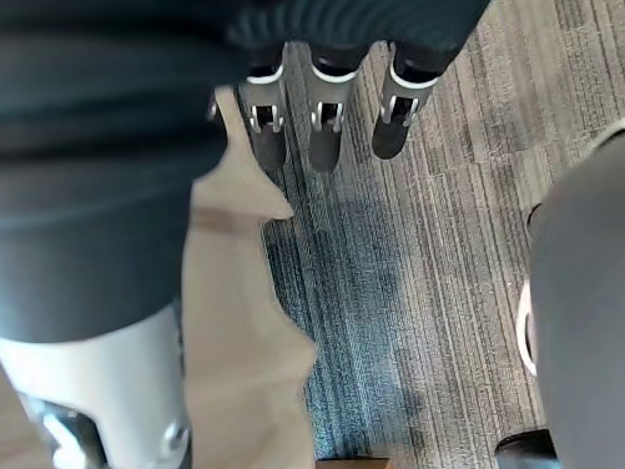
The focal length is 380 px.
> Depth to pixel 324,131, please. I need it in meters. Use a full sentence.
The depth of pixel 324,131 is 0.16 m.
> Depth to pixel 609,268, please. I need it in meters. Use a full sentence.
The depth of pixel 609,268 is 0.11 m.
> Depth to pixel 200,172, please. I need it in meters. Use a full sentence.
The depth of pixel 200,172 is 0.06 m.
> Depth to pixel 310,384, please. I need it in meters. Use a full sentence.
The depth of pixel 310,384 is 0.68 m.
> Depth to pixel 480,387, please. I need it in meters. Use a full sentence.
The depth of pixel 480,387 is 0.58 m.
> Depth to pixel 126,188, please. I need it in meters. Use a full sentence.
The depth of pixel 126,188 is 0.05 m.
